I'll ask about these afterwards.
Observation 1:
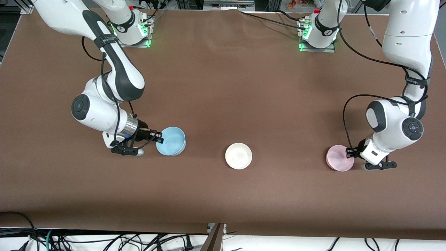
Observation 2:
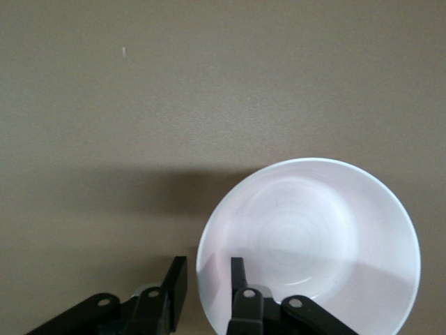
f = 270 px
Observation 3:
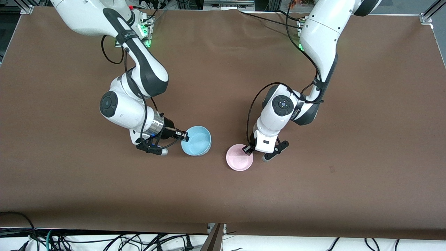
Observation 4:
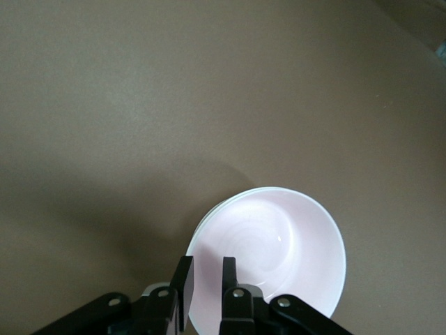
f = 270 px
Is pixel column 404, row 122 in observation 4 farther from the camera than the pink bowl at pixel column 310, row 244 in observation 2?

yes

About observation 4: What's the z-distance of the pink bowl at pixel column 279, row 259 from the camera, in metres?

roughly 0.211 meters

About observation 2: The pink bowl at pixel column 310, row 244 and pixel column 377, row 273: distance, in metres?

roughly 0.042 meters

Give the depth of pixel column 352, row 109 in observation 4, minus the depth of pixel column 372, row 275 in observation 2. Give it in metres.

0.081 meters

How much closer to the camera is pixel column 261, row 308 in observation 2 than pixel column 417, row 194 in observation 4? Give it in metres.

0.168 meters

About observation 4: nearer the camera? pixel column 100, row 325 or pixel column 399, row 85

pixel column 100, row 325

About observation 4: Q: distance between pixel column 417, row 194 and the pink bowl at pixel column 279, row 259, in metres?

roughly 0.173 meters

